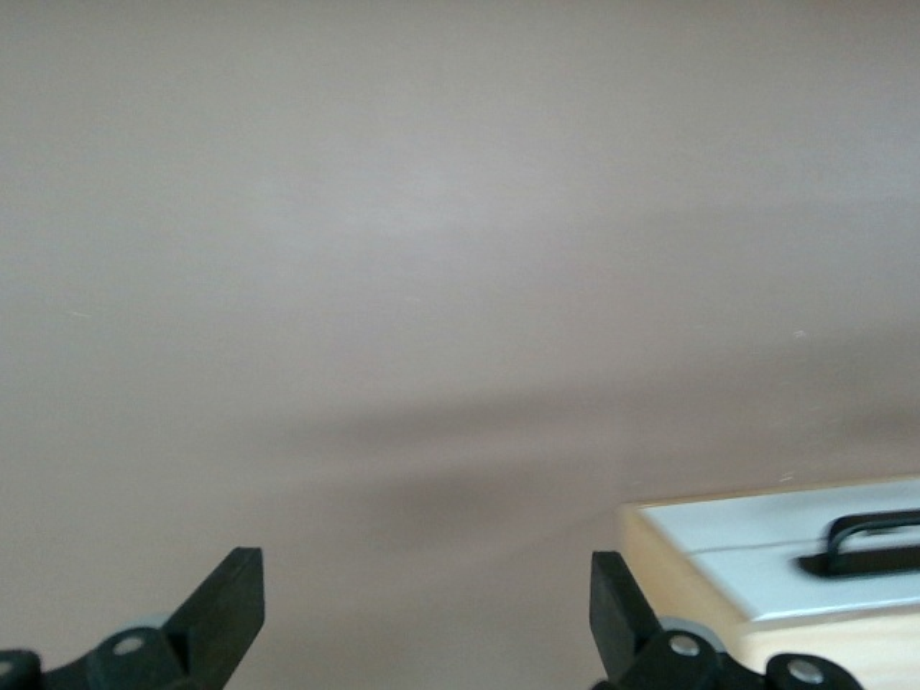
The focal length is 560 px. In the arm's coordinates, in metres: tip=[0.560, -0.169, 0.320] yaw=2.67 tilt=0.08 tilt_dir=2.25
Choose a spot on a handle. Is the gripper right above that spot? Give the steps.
Handle: pixel (880, 561)
Where the gripper would land: (426, 377)
Error right in the picture ≈ 0.300 m
Error up in the picture ≈ -0.107 m
Picture right, in the arm's axes = (cos(yaw), sin(yaw)) = (cos(2.67), sin(2.67)) = (-0.891, 0.454)
Picture up, in the arm's axes = (-sin(yaw), cos(yaw)) = (-0.454, -0.891)
Move = error right × picture right + error up × picture up = 0.300 × (-0.891, 0.454) + (-0.107) × (-0.454, -0.891) = (-0.219, 0.232) m
Target = tip + move = (0.560, -0.169) + (-0.219, 0.232) = (0.341, 0.063) m
Length of the move = √((-0.219)² + 0.232²) = 0.319 m
Lined up (within 0.02 m)? 0.319 ≥ 0.02, so no
